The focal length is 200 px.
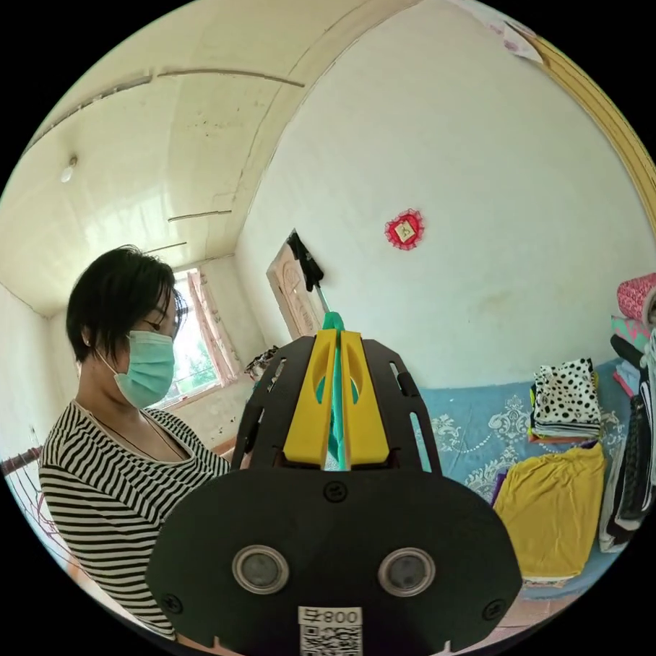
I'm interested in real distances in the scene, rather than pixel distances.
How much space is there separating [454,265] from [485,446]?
141.0 cm

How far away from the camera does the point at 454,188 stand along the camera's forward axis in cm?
123.7

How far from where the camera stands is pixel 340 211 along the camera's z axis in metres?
2.242

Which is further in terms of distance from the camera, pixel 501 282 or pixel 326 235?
pixel 326 235

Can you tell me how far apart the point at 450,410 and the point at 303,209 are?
10.206ft

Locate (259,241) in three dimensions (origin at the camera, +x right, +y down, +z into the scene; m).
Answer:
(-1.484, -1.865, 4.054)

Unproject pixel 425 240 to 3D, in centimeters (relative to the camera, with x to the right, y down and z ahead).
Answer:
(86.5, -79.5, 161.2)

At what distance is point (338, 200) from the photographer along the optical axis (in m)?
2.213

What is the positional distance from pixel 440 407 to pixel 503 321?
930 millimetres

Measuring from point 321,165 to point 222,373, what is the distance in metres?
4.793

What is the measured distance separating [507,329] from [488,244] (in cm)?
70.2

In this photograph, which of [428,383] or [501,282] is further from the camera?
[428,383]

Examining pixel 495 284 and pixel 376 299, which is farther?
pixel 376 299

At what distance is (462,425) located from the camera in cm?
119.2

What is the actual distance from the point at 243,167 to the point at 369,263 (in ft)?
9.885

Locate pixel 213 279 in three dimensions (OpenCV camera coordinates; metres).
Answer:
(-3.097, -1.314, 4.942)

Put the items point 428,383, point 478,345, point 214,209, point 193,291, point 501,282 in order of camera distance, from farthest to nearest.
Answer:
1. point 193,291
2. point 214,209
3. point 428,383
4. point 478,345
5. point 501,282

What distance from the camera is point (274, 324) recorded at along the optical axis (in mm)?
4571

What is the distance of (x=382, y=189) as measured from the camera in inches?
68.69

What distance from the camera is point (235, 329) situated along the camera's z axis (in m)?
5.039

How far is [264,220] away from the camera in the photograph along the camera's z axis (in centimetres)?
366.4

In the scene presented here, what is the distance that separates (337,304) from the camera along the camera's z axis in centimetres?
277.0

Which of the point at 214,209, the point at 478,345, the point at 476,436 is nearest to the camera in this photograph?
the point at 476,436
